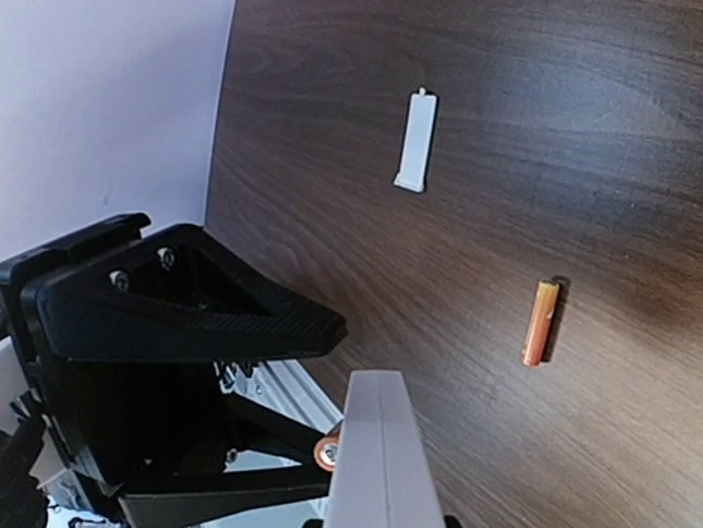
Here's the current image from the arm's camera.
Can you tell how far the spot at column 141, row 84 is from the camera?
about 0.640 m

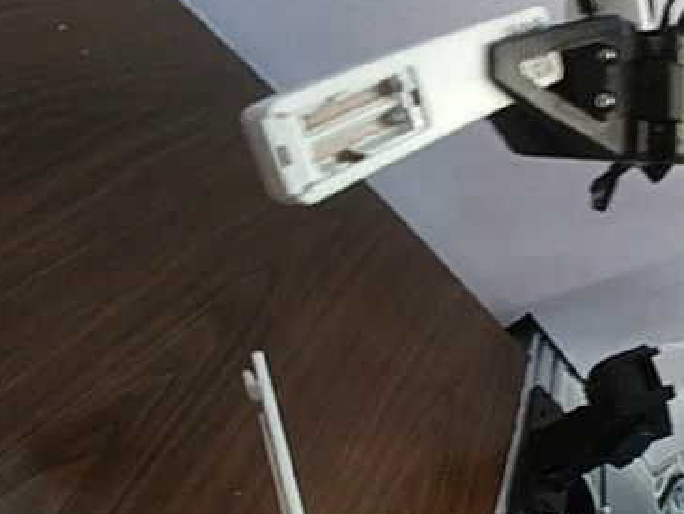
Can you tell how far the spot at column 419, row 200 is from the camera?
about 0.753 m

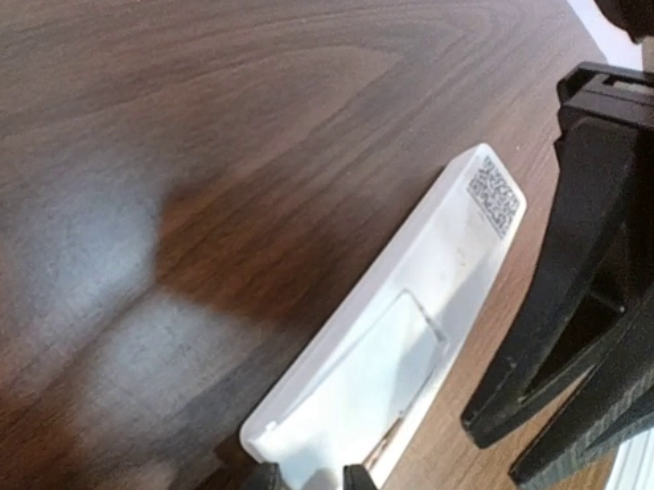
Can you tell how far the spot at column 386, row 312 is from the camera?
about 0.121 m

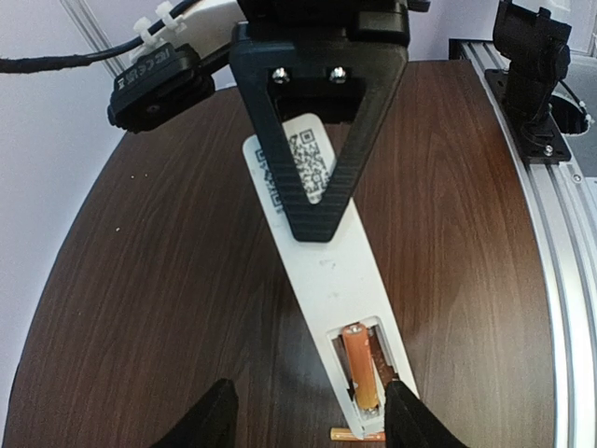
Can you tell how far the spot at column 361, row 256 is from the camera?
about 0.122 m

